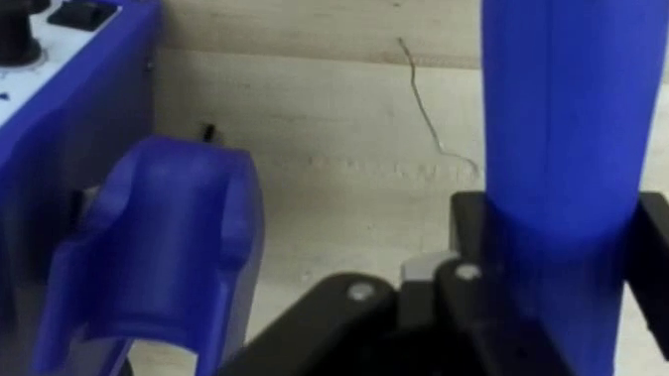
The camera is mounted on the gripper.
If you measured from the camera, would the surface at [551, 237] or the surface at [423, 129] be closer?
The surface at [551, 237].

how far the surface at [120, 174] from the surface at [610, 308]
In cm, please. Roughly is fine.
14 centimeters.

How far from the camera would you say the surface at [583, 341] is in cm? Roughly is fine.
16 centimeters.

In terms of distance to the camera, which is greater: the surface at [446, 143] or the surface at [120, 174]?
The surface at [446, 143].

